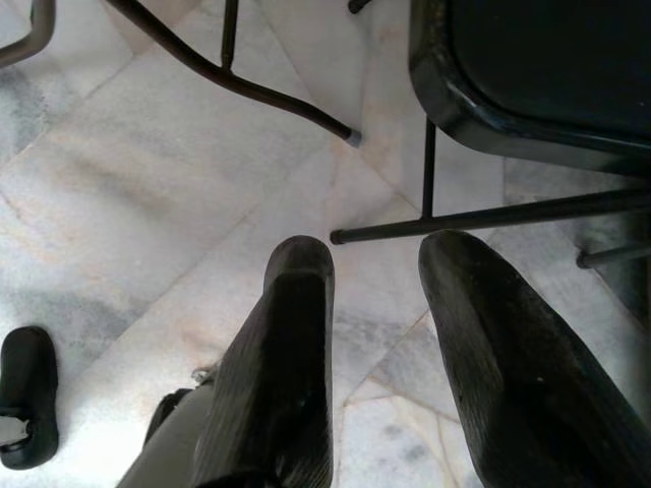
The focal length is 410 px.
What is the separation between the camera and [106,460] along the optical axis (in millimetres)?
575

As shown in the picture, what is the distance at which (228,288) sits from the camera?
0.614 m

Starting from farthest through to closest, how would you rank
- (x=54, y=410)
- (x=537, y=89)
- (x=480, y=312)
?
(x=54, y=410) > (x=537, y=89) > (x=480, y=312)

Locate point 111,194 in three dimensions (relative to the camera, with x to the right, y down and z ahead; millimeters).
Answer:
(-320, -67, 621)

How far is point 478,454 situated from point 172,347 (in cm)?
59.4

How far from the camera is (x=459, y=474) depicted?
613 millimetres

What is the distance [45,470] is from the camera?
22.38 inches

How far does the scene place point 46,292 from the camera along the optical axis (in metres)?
0.597

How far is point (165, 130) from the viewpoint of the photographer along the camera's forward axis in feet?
2.124

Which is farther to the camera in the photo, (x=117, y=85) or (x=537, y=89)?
(x=117, y=85)

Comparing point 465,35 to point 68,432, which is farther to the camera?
point 68,432

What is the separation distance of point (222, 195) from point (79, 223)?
21.2 cm

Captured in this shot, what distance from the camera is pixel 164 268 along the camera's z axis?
612 millimetres

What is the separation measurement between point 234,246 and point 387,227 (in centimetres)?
23.4

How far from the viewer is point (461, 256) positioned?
0.273 feet

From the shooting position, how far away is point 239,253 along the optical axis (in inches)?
24.50

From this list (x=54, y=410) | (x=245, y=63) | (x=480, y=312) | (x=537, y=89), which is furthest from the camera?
(x=245, y=63)

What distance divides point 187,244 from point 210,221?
48 millimetres

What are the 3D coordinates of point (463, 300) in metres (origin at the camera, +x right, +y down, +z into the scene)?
(0.025, 0.011, 0.073)

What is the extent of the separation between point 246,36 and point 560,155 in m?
0.549

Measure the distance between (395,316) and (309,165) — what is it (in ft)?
0.883

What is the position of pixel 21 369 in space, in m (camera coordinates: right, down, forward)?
(-0.401, 0.173, 0.549)

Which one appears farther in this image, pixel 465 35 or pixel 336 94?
pixel 336 94
